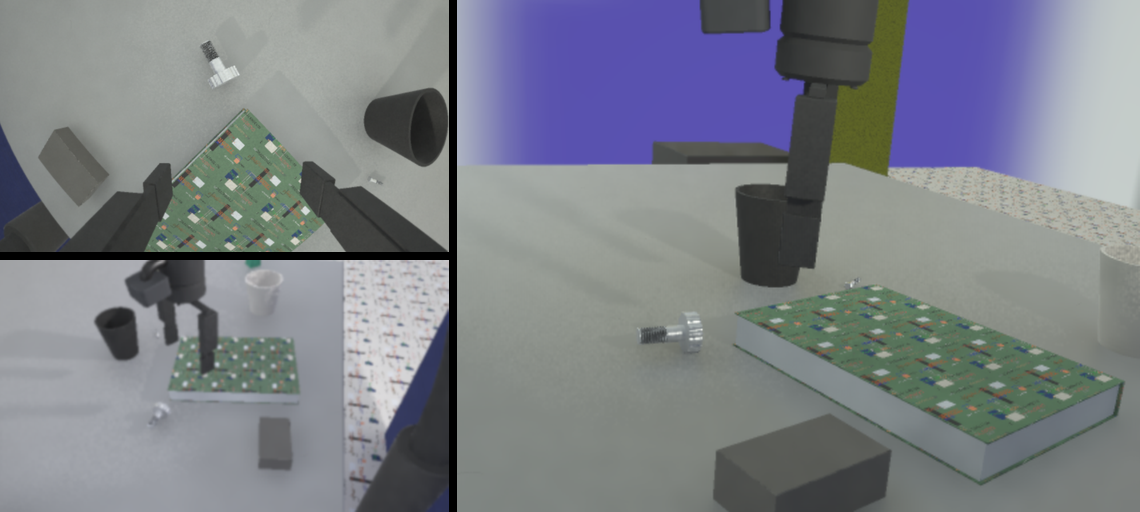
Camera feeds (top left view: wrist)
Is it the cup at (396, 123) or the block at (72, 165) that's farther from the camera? The block
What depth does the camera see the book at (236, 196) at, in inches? 7.9 in
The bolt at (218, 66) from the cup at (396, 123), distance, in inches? 6.8 in
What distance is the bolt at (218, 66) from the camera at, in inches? 7.5 in
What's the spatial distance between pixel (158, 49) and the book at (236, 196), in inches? 6.5 in
